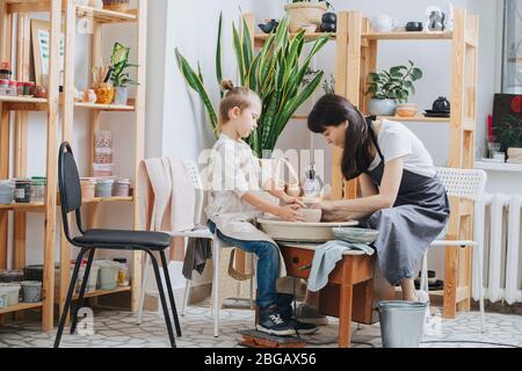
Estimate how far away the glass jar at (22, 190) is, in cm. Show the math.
Edges: (22, 178), (22, 202)
Actual size ≈ 11.0 cm
Size in the image = 202 - 178 = 24 px
Focal length ≈ 880 px
Distance from the camera = focal length × actual size / size in the image = 880 × 11.0 / 24 = 403.3 cm
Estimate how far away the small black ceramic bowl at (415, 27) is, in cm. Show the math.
Edges: (404, 26), (423, 26)
Actual size ≈ 10.5 cm
Size in the image = 423 - 404 = 19 px
Distance from the camera = focal length × actual size / size in the image = 880 × 10.5 / 19 = 486.3 cm
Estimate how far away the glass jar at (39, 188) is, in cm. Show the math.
Edges: (38, 175), (38, 202)
Actual size ≈ 12.0 cm
Size in the image = 202 - 175 = 27 px
Distance from the camera = focal length × actual size / size in the image = 880 × 12.0 / 27 = 391.1 cm
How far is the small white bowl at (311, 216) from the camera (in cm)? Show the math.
Edges: (299, 214), (321, 214)
Actual size ≈ 9.5 cm
Size in the image = 321 - 299 = 22 px
Distance from the camera = focal length × actual size / size in the image = 880 × 9.5 / 22 = 380.0 cm
